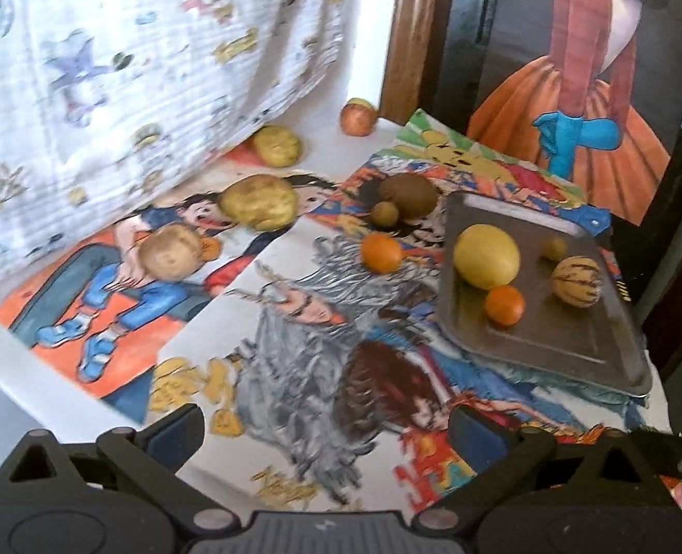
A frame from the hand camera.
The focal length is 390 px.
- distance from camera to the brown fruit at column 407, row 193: 15.5 in
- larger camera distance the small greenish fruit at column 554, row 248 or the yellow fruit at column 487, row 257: the small greenish fruit
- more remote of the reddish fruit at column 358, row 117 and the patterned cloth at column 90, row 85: the reddish fruit
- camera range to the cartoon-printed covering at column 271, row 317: 10.1 in
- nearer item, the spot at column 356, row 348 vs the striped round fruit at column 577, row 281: the spot at column 356, row 348
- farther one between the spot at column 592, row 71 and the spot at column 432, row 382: the spot at column 592, row 71
